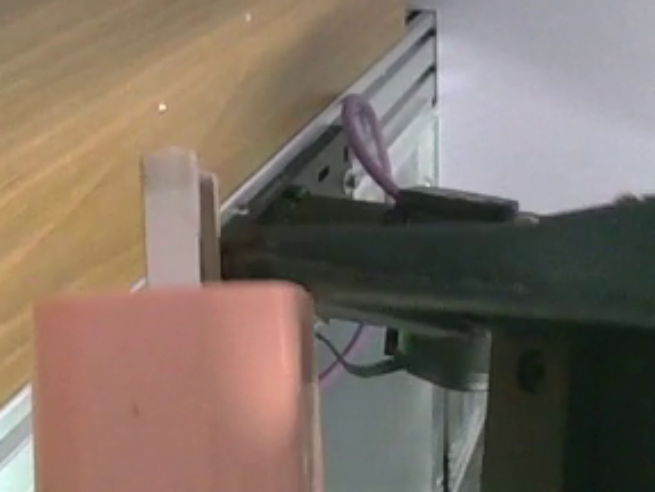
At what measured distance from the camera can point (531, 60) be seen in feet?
2.268

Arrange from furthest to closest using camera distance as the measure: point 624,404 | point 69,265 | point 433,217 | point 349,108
point 349,108 > point 433,217 > point 69,265 > point 624,404

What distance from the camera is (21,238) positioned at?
11.58 inches

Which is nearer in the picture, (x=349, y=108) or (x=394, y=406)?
(x=349, y=108)

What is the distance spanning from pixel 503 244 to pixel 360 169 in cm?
46.3

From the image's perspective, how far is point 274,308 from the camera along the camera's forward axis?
85mm

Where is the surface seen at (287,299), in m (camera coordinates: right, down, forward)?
(-0.004, 0.005, 0.086)

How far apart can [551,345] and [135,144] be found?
0.230 meters

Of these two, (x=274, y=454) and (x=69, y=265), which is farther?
(x=69, y=265)

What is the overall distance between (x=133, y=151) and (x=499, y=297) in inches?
10.33

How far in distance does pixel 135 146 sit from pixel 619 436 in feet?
0.803

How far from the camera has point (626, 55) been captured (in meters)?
0.664

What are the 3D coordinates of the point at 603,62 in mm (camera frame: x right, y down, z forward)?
(201, -134, 672)

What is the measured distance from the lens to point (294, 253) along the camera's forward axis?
0.104 m

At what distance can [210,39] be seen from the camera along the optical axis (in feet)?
1.294

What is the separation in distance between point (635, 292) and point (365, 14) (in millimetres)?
488

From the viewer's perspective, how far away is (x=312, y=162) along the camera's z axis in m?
0.500

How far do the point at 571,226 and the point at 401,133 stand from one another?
555 millimetres

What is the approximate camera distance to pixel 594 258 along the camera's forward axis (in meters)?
0.113

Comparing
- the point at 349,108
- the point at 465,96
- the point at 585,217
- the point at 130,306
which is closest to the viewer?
the point at 130,306

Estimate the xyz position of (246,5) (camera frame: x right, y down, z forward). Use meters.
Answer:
(-0.039, -0.114, 0.423)

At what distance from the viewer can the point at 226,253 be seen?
105 millimetres

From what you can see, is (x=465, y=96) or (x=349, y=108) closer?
(x=349, y=108)
